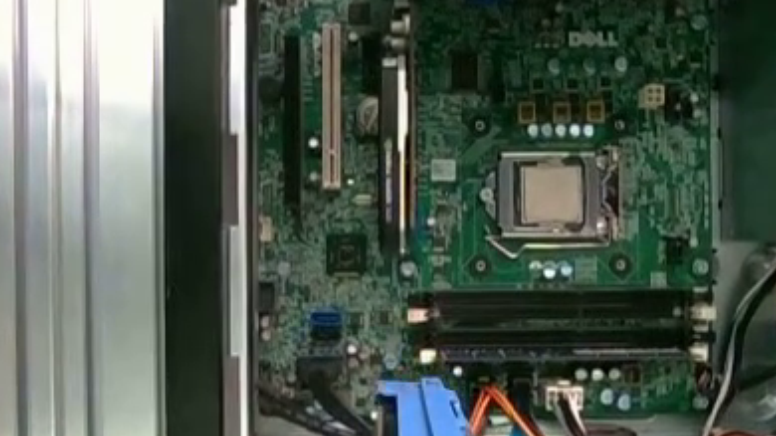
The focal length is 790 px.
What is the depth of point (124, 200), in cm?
43.8
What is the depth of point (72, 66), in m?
0.44
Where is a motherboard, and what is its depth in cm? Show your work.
Pixel: (486, 172)
Edge pixels: (476, 381), (488, 1)
Apparent span = √((488 − 476)² + (381 − 1)²) = 380 px
True span ≈ 20.2 cm
Depth = focal length × true span / apparent span = 790 × 20.2 / 380 = 42.0 cm
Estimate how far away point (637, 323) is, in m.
0.42
